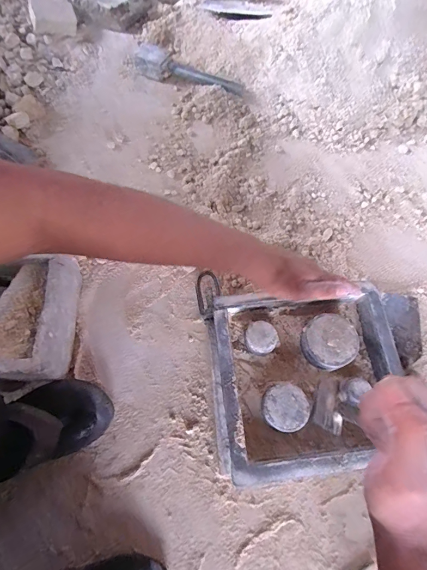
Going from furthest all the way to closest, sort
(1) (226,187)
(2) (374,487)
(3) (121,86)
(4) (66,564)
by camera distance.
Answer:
(3) (121,86) > (1) (226,187) > (4) (66,564) > (2) (374,487)

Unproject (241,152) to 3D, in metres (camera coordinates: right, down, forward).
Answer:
(0.057, -0.275, 0.720)

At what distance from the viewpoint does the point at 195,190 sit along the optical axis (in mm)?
684

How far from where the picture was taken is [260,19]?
2.408ft

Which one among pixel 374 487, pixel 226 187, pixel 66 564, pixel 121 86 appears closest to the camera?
pixel 374 487

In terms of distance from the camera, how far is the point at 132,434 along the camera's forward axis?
0.542 m

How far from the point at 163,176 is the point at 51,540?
25.02 inches

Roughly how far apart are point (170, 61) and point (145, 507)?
862mm

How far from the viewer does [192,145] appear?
724mm

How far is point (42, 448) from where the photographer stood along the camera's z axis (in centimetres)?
46.2

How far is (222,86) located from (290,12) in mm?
190

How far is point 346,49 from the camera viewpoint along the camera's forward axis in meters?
0.682

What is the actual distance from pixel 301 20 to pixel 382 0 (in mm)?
147

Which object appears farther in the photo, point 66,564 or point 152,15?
point 152,15

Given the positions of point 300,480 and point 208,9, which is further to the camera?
point 208,9

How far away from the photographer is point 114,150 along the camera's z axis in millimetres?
722

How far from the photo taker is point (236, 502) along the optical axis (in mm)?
514

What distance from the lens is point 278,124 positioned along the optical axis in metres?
0.748

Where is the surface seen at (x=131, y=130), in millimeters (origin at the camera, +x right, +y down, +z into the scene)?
(-176, -331, 740)

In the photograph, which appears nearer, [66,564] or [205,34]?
[66,564]

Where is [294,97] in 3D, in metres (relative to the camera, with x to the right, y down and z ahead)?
(0.172, -0.398, 0.733)

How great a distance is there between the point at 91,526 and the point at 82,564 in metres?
0.046

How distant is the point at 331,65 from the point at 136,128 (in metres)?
0.417
